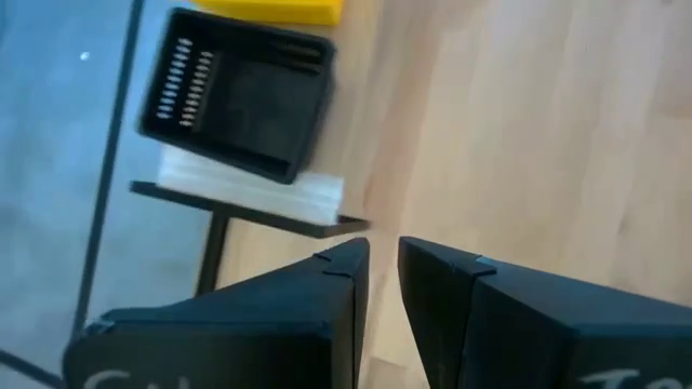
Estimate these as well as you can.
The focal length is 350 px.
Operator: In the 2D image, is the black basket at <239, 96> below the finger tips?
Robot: no
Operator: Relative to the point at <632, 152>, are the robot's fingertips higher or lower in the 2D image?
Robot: lower
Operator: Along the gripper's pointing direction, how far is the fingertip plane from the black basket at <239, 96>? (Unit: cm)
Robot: roughly 25.9 centimeters
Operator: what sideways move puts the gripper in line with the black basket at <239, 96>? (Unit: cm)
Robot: left 11.8 centimeters
